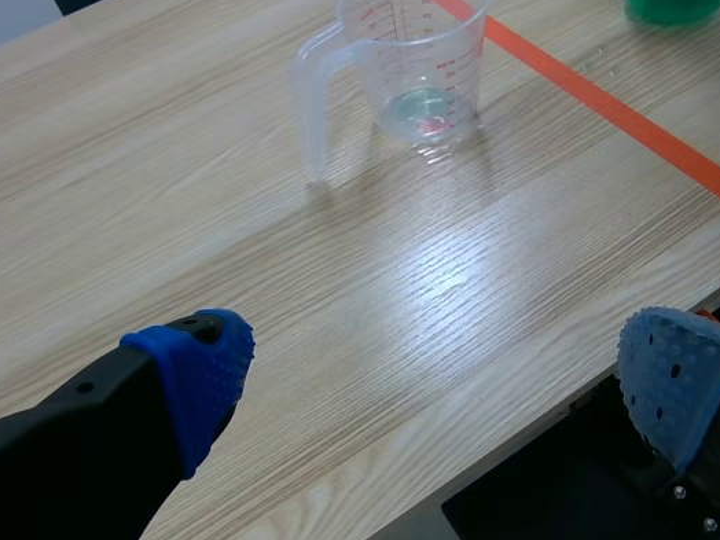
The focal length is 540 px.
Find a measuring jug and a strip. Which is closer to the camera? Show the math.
Measuring jug: at (414, 54), depth ≈ 30.5 cm
Strip: at (671, 149), depth ≈ 34.2 cm
Compare the depths: 30.5 < 34.2
Answer: measuring jug
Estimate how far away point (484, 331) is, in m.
0.295
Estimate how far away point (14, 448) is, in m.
0.062
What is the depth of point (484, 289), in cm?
30.9
